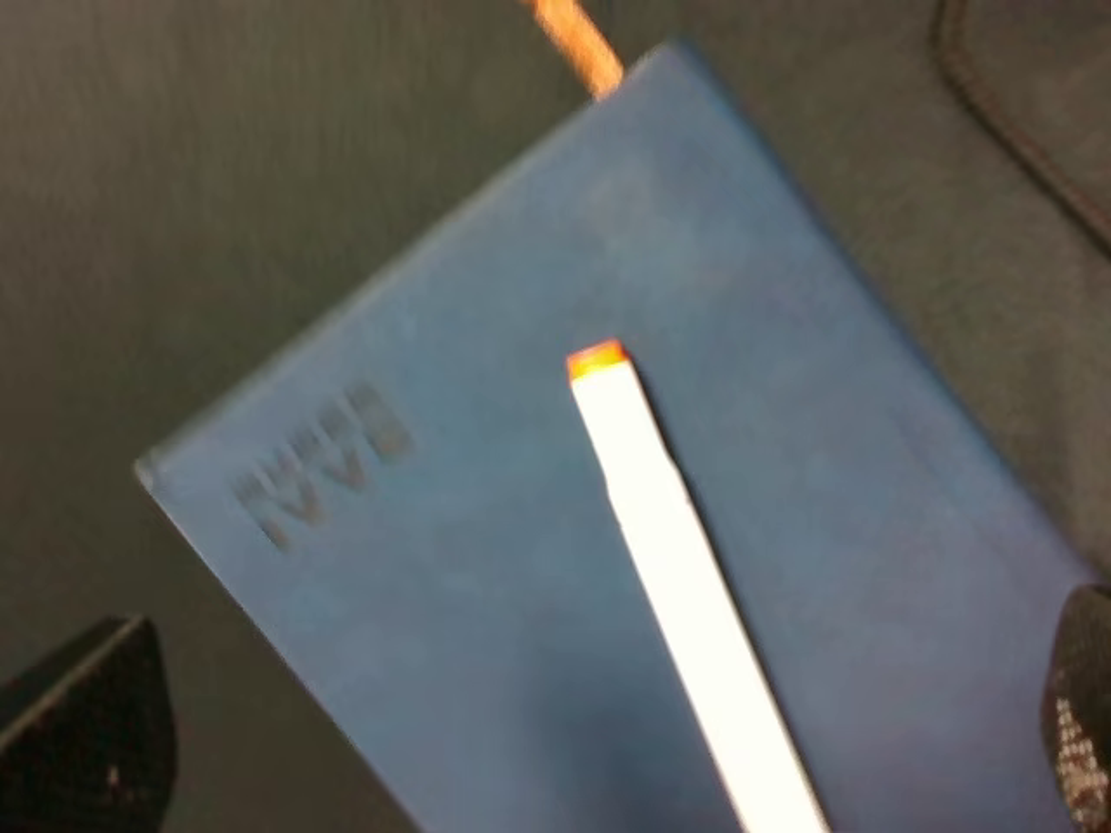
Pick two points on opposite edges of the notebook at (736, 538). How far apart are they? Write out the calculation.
Actual size ≈ 15.5 cm
Opposite edges: (404, 804), (938, 378)
Size in pixels = sqrt((938 - 404)^2 + (804 - 378)^2) = 683 px
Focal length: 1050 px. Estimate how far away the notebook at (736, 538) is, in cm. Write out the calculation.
Distance from the camera = focal length * actual size / size in pixels = 1050 * 15.5 / 683 = 23.8 cm
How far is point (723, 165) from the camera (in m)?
0.230
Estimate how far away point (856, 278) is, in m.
0.233
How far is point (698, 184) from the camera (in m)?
0.230
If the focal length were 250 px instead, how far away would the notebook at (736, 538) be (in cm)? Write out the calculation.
Distance from the camera = focal length * actual size / size in pixels = 250 * 15.5 / 683 = 5.7 cm
